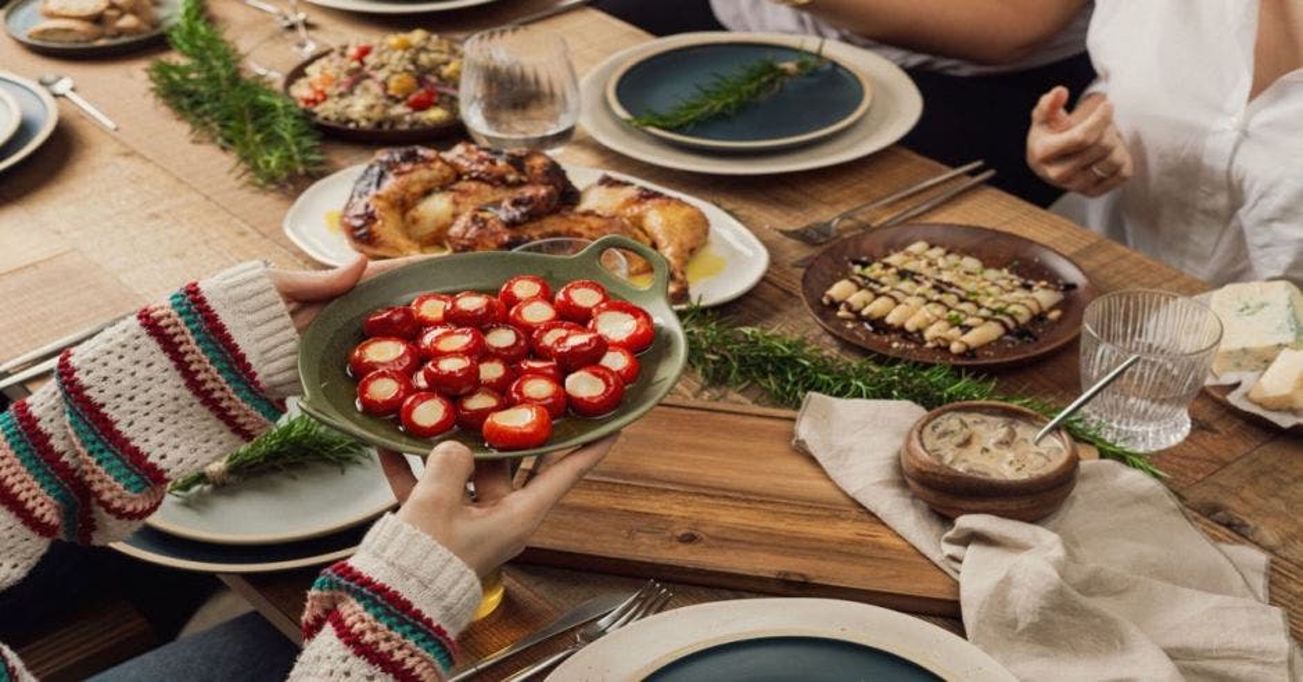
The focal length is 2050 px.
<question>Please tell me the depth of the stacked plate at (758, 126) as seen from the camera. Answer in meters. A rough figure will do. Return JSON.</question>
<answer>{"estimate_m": 1.7}</answer>
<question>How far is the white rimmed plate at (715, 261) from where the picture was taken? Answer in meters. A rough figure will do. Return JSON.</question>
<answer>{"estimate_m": 1.5}</answer>
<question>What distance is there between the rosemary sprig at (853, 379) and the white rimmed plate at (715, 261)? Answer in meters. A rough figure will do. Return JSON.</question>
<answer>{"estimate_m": 0.2}</answer>
